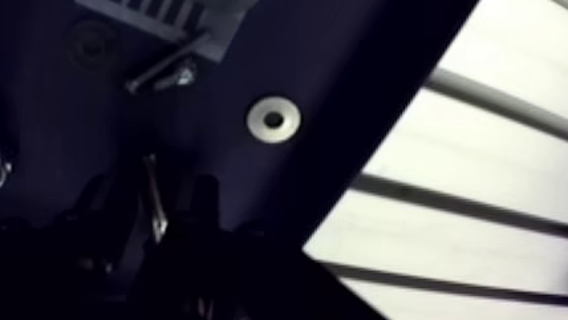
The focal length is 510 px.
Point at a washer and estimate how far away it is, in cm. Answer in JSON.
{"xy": [274, 114], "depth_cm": 17.0}
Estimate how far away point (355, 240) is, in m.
0.214
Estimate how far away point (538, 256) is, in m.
0.230
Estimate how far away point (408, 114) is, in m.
0.181
